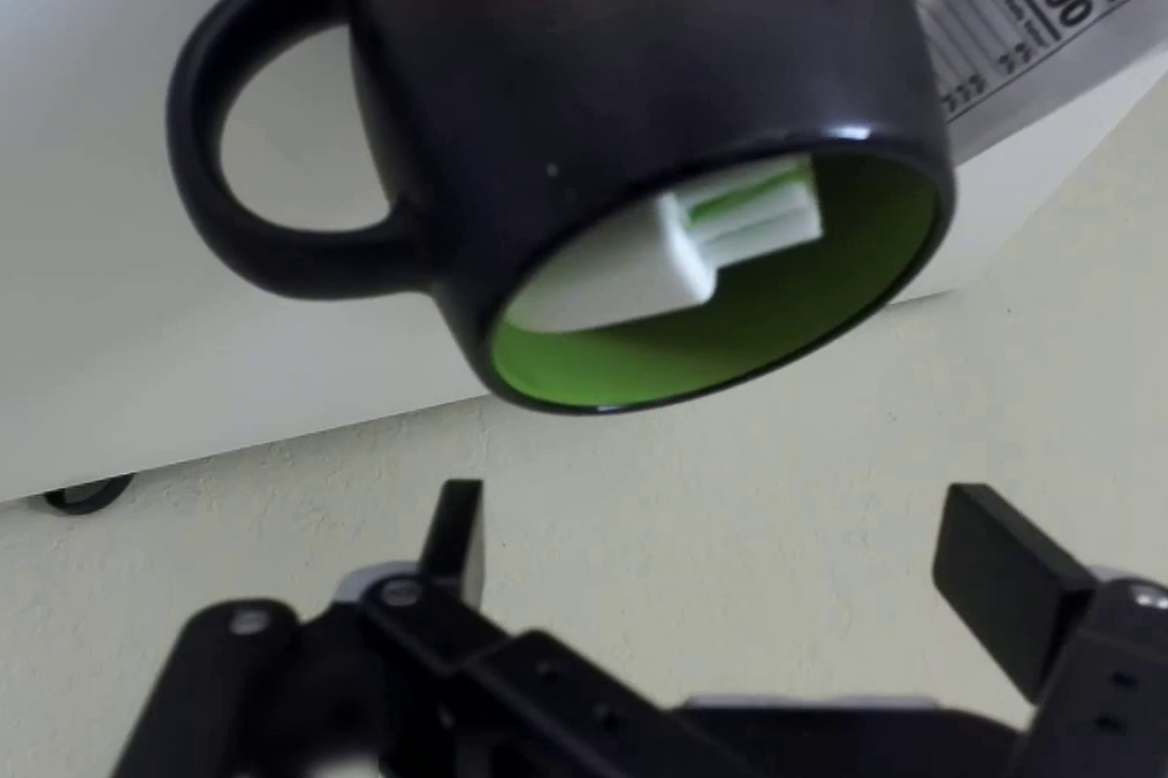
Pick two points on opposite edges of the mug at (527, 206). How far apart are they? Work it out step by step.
Actual size ≈ 12.9 cm
Edges: (184, 206), (953, 206)
Size in pixels = 953 − 184 = 769 px
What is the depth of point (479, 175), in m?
0.131
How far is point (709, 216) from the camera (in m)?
0.133
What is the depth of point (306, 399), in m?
0.382
